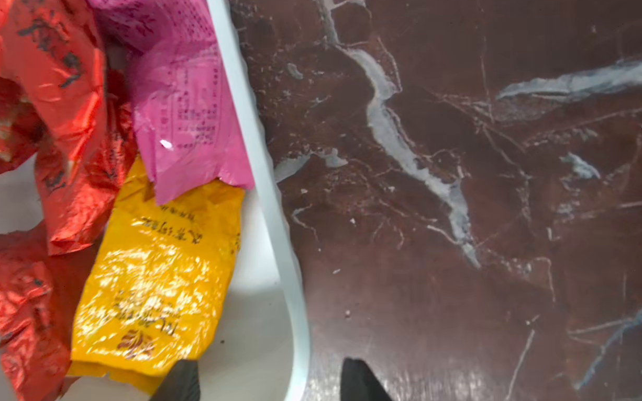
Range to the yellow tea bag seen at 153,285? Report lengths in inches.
5.9

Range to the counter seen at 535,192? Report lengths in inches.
6.9

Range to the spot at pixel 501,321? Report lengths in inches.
7.2

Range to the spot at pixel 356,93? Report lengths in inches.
7.0

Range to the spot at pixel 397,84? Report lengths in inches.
6.9

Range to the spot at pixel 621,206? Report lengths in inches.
6.9

